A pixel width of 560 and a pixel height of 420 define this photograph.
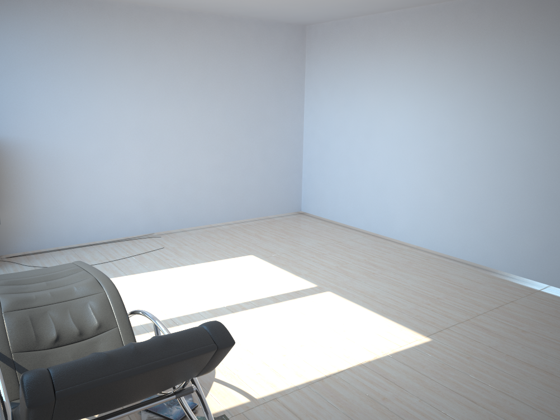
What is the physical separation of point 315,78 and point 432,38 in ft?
7.01

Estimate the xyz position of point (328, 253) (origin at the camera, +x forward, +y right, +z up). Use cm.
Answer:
(608, 59, -53)

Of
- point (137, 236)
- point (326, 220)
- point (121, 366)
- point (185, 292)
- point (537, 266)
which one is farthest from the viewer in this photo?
point (326, 220)

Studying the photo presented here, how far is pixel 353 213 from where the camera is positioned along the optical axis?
7194 millimetres

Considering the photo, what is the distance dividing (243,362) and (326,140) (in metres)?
4.61

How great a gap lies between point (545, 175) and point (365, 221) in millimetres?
2575

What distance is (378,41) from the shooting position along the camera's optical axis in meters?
6.46

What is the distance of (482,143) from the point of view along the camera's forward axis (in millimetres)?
5439

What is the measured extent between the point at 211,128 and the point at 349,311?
360cm

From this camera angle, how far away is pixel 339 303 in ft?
15.0

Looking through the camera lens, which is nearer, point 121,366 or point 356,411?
point 121,366

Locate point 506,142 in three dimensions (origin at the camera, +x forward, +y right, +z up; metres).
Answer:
(5.22, 2.38, 0.71)

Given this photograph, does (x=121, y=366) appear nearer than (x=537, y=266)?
Yes

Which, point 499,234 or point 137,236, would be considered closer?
point 499,234

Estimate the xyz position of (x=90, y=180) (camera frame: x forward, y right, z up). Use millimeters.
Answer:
(6075, -2328, 367)

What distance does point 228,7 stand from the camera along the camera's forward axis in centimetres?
616

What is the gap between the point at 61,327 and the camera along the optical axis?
2.76 m

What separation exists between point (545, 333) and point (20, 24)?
234 inches

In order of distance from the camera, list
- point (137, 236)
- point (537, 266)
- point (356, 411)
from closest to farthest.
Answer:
point (356, 411) < point (537, 266) < point (137, 236)

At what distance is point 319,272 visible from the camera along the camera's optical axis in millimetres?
5402

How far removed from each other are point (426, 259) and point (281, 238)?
1.91 m

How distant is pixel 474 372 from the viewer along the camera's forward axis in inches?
136

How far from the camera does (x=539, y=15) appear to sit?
15.8ft
